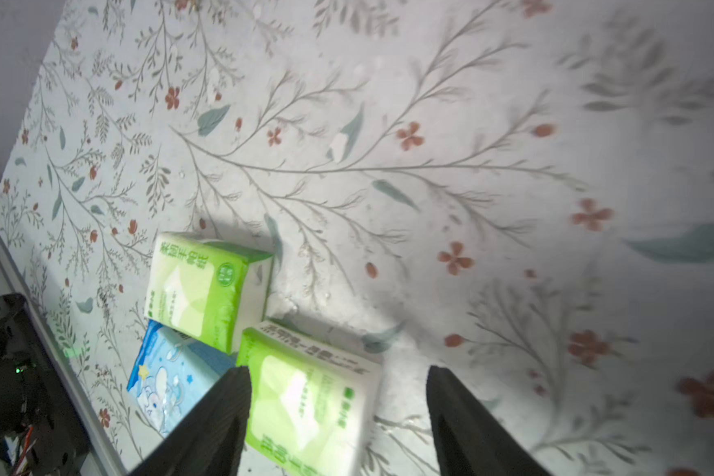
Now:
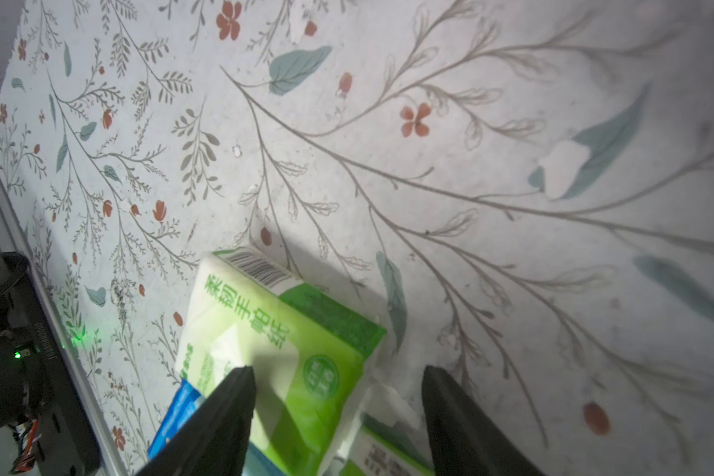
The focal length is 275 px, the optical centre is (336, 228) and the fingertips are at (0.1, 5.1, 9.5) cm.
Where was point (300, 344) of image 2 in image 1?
[214, 261]
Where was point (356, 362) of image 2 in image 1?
[244, 261]
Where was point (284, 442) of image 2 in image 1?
[209, 325]
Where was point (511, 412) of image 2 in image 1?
[336, 282]
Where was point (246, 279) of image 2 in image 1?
[184, 239]
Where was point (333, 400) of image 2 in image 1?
[233, 285]
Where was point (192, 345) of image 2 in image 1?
[153, 291]
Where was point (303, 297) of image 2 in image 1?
[220, 243]
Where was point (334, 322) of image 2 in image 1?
[236, 251]
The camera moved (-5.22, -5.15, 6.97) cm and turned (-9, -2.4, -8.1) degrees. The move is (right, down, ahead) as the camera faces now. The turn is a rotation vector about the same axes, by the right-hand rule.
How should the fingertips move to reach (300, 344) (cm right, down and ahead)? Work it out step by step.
Match in image 1: (214, 261)
Lens distortion: small
Without the rotation = (214, 261) rotated by (9, 2.4, 8.1) degrees = (227, 201)
Shift in y = 201 - 344 = -143 px
Pixels from centre = 201 - 228 = -27 px
Depth = (focal length · move down - pixels from centre · move ahead) / shift = (275 · (-5.15) - (-27) · 6.97) / (-143) = (-1416.25 - (-188.19)) / (-143) = -1228.06 / (-143) = 8.6 cm
Right of the camera ≈ -1.1 cm
Down from the camera ≈ 3.4 cm
From the fingertips = (right, down, depth) - fingertips = (-1.1, 3.4, 8.6) - (0.1, 5.1, 9.5) = (-1.2, -1.7, -0.9) cm
Between the fingers? no
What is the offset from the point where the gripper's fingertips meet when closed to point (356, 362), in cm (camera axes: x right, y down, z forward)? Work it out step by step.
Match in image 1: (244, 261)
Lens distortion: small
Without the rotation = (244, 261) rotated by (9, 2.4, 8.1) degrees = (256, 205)
Shift in y = 205 - 362 = -157 px
Pixels from centre = 205 - 228 = -23 px
Depth = (focal length · move down - pixels from centre · move ahead) / shift = (275 · (-5.15) - (-23) · 6.97) / (-157) = (-1416.25 - (-160.31)) / (-157) = -1255.94 / (-157) = 8.0 cm
Right of the camera ≈ 0.6 cm
Down from the camera ≈ 3.7 cm
From the fingertips = (right, down, depth) - fingertips = (0.6, 3.7, 8.0) - (0.1, 5.1, 9.5) = (0.5, -1.4, -1.5) cm
Between the fingers? no
